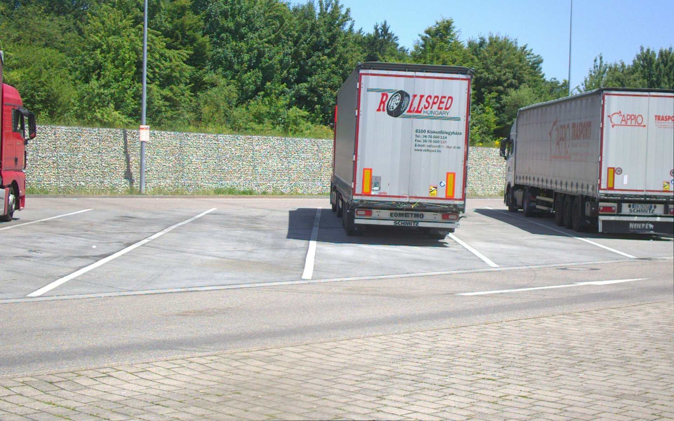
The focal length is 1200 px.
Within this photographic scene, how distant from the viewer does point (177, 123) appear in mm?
51659

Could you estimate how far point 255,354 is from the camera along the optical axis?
9.33 metres

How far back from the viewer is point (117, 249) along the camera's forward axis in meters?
22.6

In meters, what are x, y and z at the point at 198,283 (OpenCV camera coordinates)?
(-2.02, 1.14, 17.87)

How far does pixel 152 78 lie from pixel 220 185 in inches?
231

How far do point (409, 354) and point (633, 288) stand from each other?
874 centimetres

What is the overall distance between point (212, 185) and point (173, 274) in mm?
32282

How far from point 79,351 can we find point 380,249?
50.4ft

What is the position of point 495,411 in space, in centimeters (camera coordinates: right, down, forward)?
(100, 127, 750)

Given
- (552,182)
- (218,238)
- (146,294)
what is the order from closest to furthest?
(146,294) → (218,238) → (552,182)

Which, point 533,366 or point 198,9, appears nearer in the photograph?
point 533,366

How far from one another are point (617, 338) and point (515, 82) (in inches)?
2379

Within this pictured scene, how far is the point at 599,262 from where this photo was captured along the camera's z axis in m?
24.4

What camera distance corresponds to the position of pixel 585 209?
35.2m

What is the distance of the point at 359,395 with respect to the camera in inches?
312

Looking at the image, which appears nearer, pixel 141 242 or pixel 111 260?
pixel 111 260

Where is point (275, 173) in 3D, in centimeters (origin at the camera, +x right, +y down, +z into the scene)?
(-266, -145, 5355)

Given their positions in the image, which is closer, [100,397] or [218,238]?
[100,397]

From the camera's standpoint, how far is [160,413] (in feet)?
23.3

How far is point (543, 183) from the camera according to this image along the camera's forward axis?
1633 inches

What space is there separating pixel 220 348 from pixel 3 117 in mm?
18193

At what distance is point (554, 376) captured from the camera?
893cm

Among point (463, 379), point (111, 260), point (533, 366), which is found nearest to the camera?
point (463, 379)
